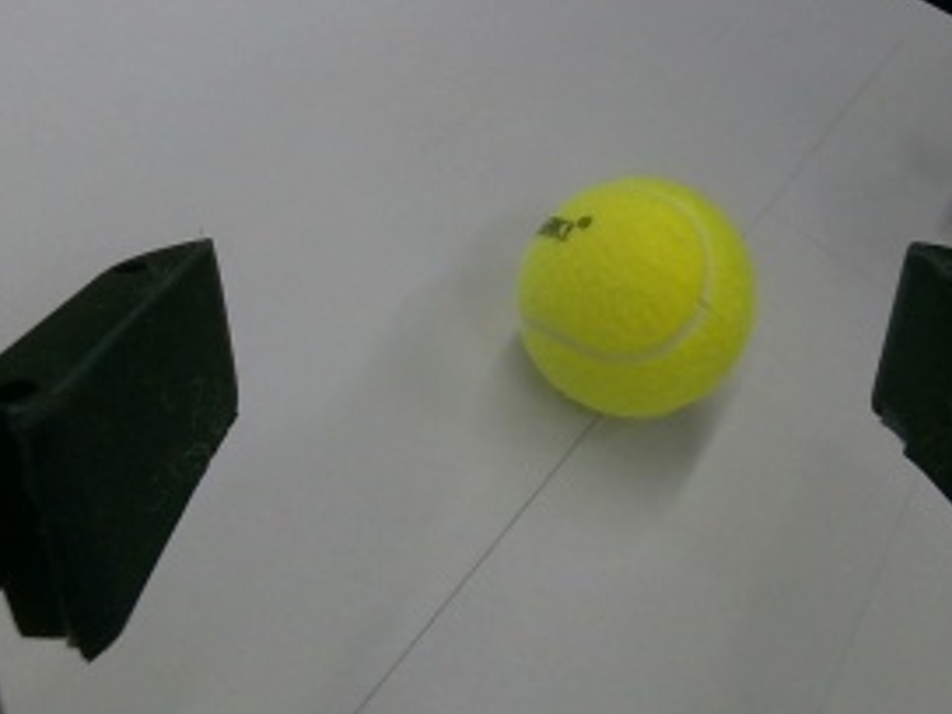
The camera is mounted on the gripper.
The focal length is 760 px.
width (the ball): 62 millimetres.
viewer distance to the ball: 186 millimetres.
